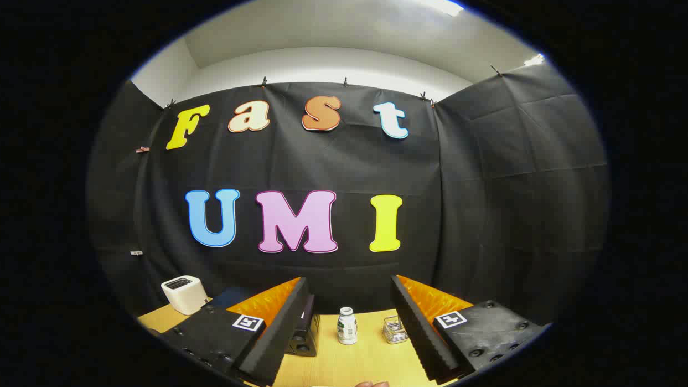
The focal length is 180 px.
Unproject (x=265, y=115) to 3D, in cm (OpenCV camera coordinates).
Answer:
(-43.1, -49.6, 84.8)

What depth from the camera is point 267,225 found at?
0.753 metres

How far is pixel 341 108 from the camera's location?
91.4 centimetres

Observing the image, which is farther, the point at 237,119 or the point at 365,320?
the point at 237,119

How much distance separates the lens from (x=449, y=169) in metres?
0.917

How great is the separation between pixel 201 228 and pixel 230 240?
194 mm

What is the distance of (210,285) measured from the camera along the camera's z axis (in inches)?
24.99

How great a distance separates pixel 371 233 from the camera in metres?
0.818

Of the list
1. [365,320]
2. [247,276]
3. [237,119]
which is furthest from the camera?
[237,119]

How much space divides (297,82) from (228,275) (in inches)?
51.50

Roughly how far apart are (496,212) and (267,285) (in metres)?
1.159

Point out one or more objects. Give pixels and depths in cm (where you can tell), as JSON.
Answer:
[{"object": "dark toaster oven", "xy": [304, 333], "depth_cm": 30.3}, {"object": "small white bottle", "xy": [347, 326], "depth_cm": 38.0}, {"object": "table", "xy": [346, 360]}]

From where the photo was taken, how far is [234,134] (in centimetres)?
80.3

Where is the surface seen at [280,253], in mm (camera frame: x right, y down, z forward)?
(-288, 304, 739)

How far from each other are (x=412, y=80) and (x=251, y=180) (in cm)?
141.5

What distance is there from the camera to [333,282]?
2.448 feet

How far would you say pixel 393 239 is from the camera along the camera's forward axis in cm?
83.0

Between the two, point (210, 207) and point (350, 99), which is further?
point (350, 99)
